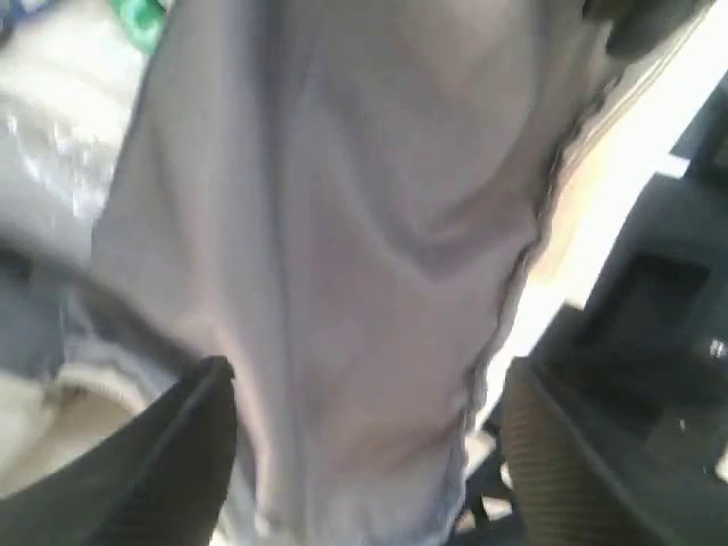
Q: Depth estimate for pixel (233,48), please.
A: About 0.212 meters
Q: Verify: pixel (332,218) has smaller depth from the camera than pixel (102,479). (yes/no)
A: No
Q: Estimate the camera's range to pixel (399,436).
A: About 0.247 meters
